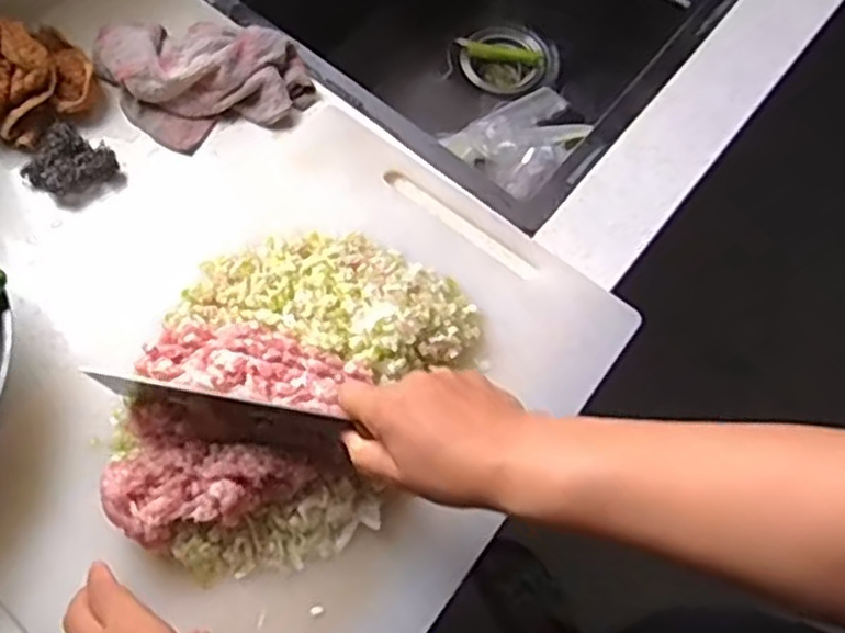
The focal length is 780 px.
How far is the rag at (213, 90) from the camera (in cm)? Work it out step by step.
Edges: (98, 75), (306, 68)
Real span ~ 20.2 cm
Span in the image = sqrt((306 - 98)**2 + (75 - 68)**2) = 208 px
Distance = focal length * real span / span in the image = 780 * 20.2 / 208 = 75.8 cm
